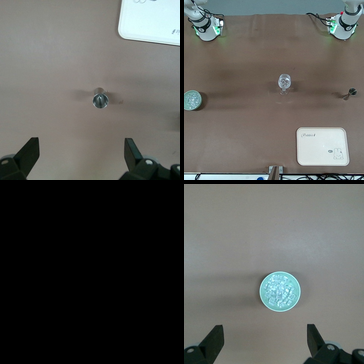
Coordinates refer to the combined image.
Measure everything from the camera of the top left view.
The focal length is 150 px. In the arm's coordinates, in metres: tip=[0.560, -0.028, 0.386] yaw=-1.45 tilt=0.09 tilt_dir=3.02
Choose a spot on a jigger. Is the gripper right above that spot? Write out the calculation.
Jigger: at (100, 99)
Going straight down, the gripper lands at: (90, 89)
Gap right in the image ≈ 0.032 m
Gap up in the image ≈ -0.012 m
Image right, in the arm's axes = (cos(yaw), sin(yaw)) = (cos(-1.45), sin(-1.45)) = (0.121, -0.993)
Image up, in the arm's axes = (-sin(yaw), cos(yaw)) = (0.993, 0.121)
Move = gap right × image right + gap up × image up = 0.032 × (0.121, -0.993) + (-0.012) × (0.993, 0.121) = (-0.008, -0.033) m
Goal = tip + move = (0.560, -0.028) + (-0.008, -0.033) = (0.552, -0.061) m
Distance to move = √((-0.008)² + (-0.033)²) = 0.034 m
Lined up (within 0.02 m)? 0.034 ≥ 0.02, so no
